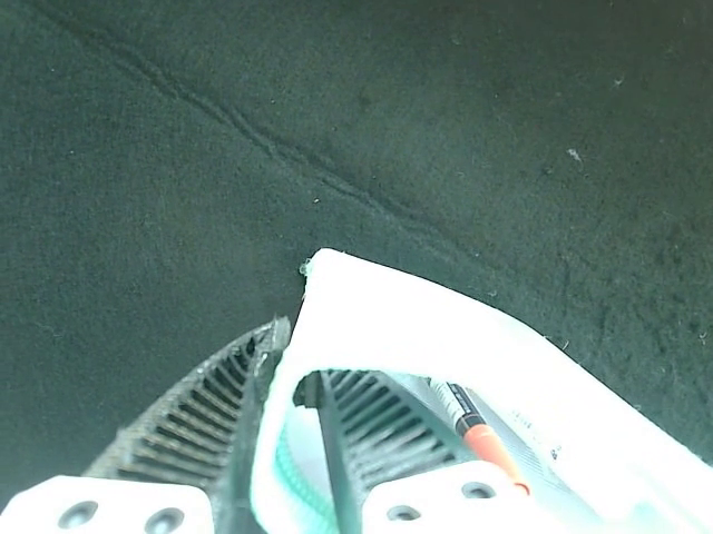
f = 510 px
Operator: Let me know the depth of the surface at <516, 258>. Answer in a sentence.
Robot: The depth of the surface at <516, 258> is 0.257 m.
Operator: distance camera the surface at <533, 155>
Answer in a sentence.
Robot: The surface at <533, 155> has a depth from the camera of 0.262 m.
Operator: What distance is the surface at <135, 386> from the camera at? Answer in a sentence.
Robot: The surface at <135, 386> lies at roughly 0.261 m from the camera.
